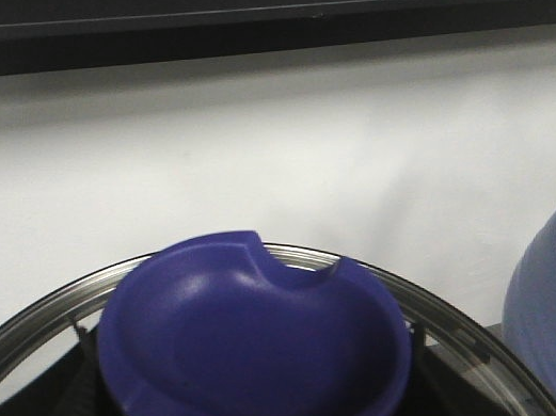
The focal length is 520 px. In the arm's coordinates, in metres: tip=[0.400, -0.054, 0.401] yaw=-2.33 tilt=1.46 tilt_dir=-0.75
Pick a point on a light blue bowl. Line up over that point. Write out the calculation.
Light blue bowl: at (547, 324)
Where the gripper would land: (251, 354)
Offset right in the picture: about 0.120 m
Offset up in the picture: about 0.083 m
Picture right, in the arm's axes = (cos(yaw), sin(yaw)) = (cos(-2.33), sin(-2.33)) = (-0.688, -0.725)
Picture up, in the arm's axes = (-sin(yaw), cos(yaw)) = (0.725, -0.688)
Move = offset right * picture right + offset up * picture up = 0.120 * (-0.688, -0.725) + 0.083 * (0.725, -0.688) = (-0.022, -0.144) m
New position = tip + move = (0.400, -0.054) + (-0.022, -0.144) = (0.378, -0.198) m
Length of the move = sqrt((-0.022)^2 + (-0.144)^2) = 0.146 m
Lined up before moving (within 0.02 m)? 0.146 >= 0.02, so no
